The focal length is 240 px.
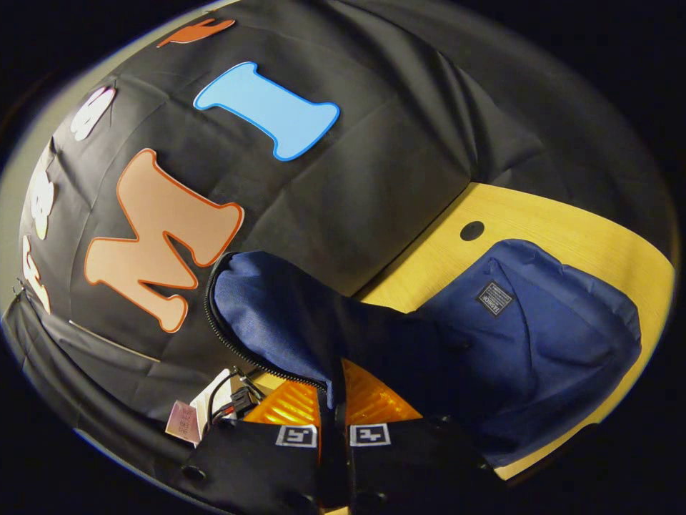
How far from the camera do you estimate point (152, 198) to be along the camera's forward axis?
1.022 feet

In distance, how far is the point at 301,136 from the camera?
365 millimetres

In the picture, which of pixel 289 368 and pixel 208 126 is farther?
pixel 208 126

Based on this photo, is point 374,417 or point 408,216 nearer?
point 374,417

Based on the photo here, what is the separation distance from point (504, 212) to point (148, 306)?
0.794 m

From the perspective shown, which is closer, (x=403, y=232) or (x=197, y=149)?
(x=197, y=149)

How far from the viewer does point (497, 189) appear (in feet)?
1.413

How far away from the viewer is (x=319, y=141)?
0.376 meters

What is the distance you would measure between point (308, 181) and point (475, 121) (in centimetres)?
44.8

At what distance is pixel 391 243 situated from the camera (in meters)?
0.493

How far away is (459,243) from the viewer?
422 millimetres

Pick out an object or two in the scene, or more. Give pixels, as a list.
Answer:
- smooth yellow wood-grain table [541, 214]

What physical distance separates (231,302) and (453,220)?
0.501 m

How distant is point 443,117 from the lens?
0.394 meters

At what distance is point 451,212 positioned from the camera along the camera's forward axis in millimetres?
499

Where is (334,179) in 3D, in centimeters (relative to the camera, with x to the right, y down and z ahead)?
(-1.4, -16.7, 40.8)

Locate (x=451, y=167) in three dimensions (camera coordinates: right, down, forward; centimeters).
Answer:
(25.9, -24.2, 45.9)

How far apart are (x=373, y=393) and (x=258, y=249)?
1.245 ft
